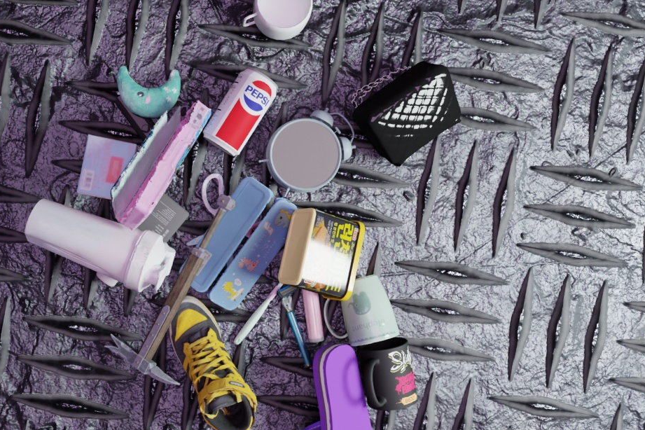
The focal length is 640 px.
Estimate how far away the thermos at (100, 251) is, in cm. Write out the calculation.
Opposite edges: (25, 226), (171, 271)
True size across the view ≈ 23.4 cm
Size in the image = √((171 - 25)² + (271 - 226)²) = 153 px
Depth = focal length × true size / size in the image = 640 × 23.4 / 153 = 97.9 cm
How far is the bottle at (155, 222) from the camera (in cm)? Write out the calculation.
Opposite edges: (178, 203), (109, 286)
True size across the view ≈ 17.7 cm
Size in the image = √((178 - 109)² + (286 - 203)²) = 108 px
Depth = focal length × true size / size in the image = 640 × 17.7 / 108 = 104.9 cm
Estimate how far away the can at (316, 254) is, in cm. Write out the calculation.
Opposite edges: (331, 214), (313, 291)
True size across the view ≈ 12.6 cm
Size in the image = √((331 - 313)² + (291 - 214)²) = 79 px
Depth = focal length × true size / size in the image = 640 × 12.6 / 79 = 102.1 cm
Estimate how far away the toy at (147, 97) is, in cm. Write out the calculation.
Opposite edges: (118, 91), (180, 91)
True size across the view ≈ 10.2 cm
Size in the image = 180 - 118 = 62 px
Depth = focal length × true size / size in the image = 640 × 10.2 / 62 = 105.3 cm
